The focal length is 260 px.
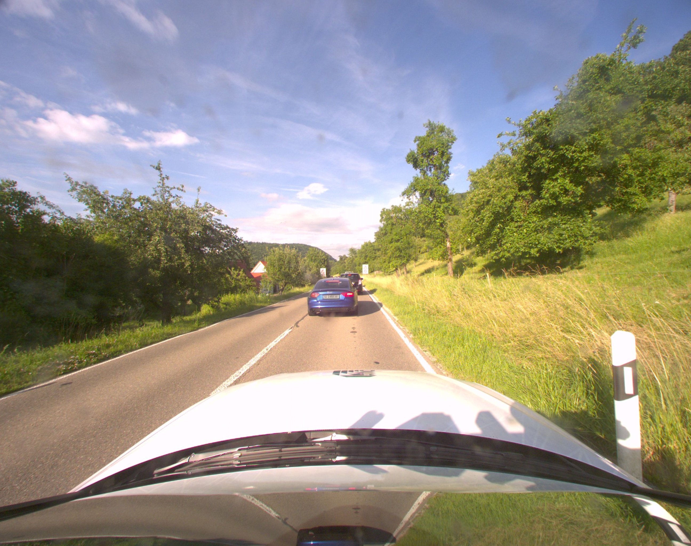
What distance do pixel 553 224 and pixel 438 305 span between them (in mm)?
5295

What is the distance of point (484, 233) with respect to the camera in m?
11.9

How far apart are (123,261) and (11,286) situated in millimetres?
4915

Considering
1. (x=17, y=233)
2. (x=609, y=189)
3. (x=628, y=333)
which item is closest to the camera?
(x=628, y=333)

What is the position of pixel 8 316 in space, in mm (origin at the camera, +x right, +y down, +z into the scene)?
(-7331, 940, 5537)

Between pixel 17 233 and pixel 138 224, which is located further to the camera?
pixel 138 224

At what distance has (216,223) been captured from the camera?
14.5 m

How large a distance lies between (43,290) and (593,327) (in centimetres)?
1133

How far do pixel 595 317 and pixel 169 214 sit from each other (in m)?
15.4

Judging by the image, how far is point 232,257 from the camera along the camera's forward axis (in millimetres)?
14889

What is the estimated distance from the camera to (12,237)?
20.6 ft

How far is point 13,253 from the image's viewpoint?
6413 mm

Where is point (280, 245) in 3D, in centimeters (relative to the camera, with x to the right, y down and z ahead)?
(-927, -336, 3438)

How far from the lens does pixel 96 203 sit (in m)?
10.0

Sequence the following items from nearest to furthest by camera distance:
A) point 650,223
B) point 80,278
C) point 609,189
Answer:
1. point 80,278
2. point 609,189
3. point 650,223

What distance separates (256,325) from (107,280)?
647 centimetres

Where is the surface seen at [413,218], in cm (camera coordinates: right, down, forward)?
(389, -324, 1595)

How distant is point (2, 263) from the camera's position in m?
5.70

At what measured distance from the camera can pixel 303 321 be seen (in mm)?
8473

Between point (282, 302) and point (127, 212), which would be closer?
point (127, 212)

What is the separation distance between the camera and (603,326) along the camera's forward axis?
3.36m

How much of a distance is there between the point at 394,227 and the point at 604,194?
19.2 m

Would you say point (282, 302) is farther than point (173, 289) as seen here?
Yes
